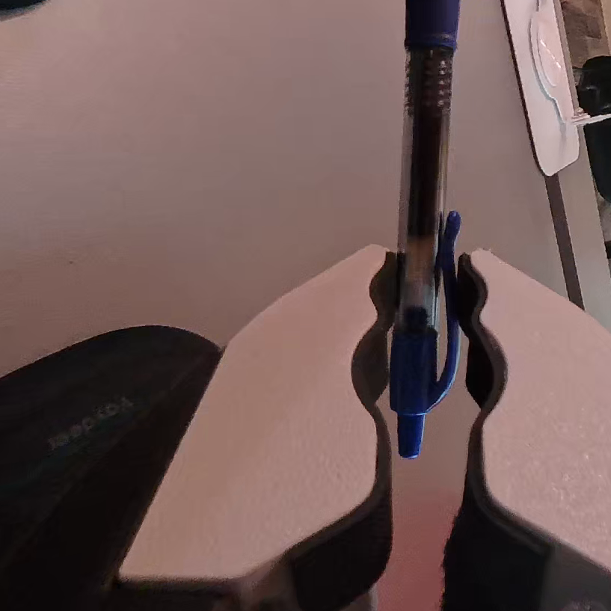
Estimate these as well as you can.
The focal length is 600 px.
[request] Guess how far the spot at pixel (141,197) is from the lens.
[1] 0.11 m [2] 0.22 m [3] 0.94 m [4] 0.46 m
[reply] [2] 0.22 m
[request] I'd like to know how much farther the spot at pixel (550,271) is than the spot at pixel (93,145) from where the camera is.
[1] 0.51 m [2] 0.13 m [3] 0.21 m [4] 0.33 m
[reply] [4] 0.33 m
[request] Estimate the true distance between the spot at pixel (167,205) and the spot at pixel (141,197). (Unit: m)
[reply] 0.01 m.
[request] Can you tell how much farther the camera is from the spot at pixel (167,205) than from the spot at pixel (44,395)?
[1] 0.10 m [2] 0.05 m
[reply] [2] 0.05 m
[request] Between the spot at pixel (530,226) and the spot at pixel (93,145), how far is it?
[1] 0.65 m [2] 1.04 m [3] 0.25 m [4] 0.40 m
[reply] [4] 0.40 m
